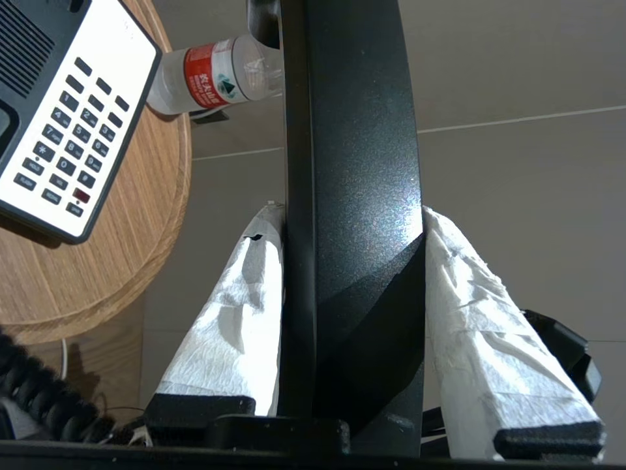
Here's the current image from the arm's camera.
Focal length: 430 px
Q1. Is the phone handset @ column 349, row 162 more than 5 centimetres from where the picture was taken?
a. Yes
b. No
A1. a

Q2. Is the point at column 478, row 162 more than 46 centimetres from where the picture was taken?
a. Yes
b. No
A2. a

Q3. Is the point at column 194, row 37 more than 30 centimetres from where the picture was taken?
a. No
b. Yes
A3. b

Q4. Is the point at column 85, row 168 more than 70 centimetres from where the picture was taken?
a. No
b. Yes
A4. a

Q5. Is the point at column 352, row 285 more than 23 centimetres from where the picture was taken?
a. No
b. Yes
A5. a

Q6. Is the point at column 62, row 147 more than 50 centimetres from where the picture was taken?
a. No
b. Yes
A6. a

